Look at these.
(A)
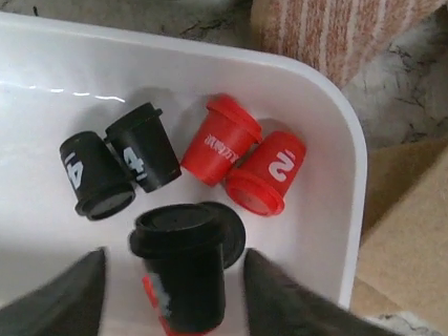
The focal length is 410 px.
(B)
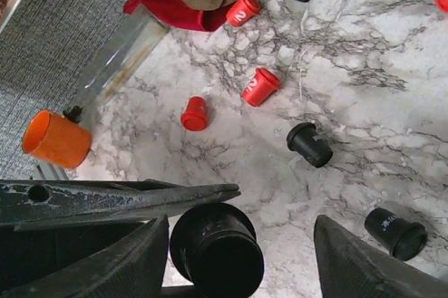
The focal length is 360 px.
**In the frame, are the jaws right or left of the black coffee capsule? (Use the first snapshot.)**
Right.

